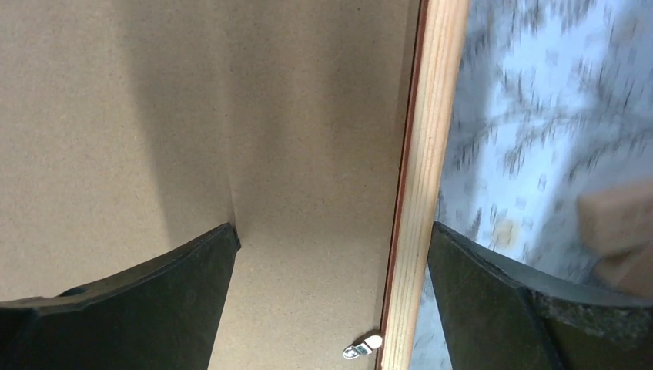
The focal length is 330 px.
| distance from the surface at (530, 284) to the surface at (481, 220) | 9 centimetres |
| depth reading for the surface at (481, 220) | 16 centimetres |
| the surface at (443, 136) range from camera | 13 centimetres |
